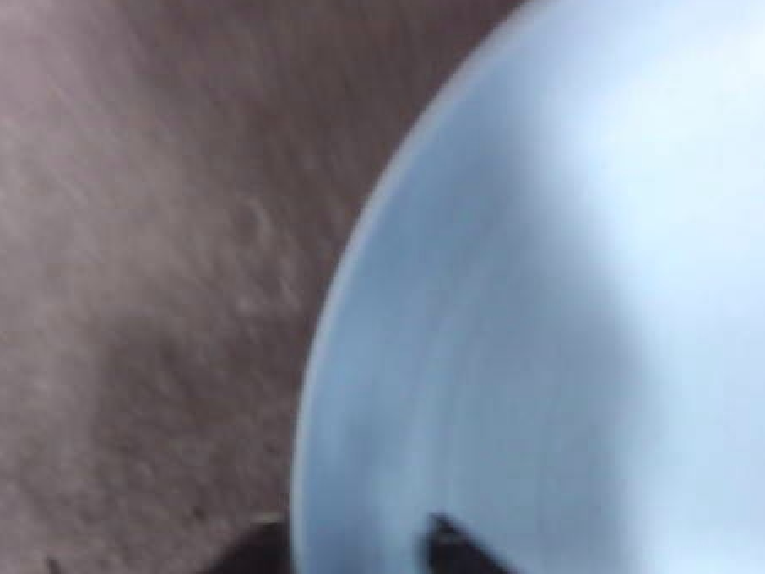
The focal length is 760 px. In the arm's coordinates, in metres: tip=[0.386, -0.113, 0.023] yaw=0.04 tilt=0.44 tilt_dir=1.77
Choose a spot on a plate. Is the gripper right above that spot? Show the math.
Plate: at (602, 341)
Where the gripper would land: (356, 540)
Error right in the image ≈ 0.044 m
Error up in the image ≈ 0.035 m
Image right, in the arm's axes = (cos(yaw), sin(yaw)) = (cos(0.04), sin(0.04)) = (0.999, 0.040)
Image up, in the arm's axes = (-sin(yaw), cos(yaw)) = (-0.040, 0.999)
Move = error right · image right + error up · image up = 0.044 · (0.999, 0.040) + 0.035 · (-0.040, 0.999) = (0.043, 0.037) m
Target = tip + move = (0.386, -0.113) + (0.043, 0.037) = (0.429, -0.076) m
Length of the move = √(0.043² + 0.037²) = 0.057 m
Lined up (within 0.02 m)? 0.057 ≥ 0.02, so no
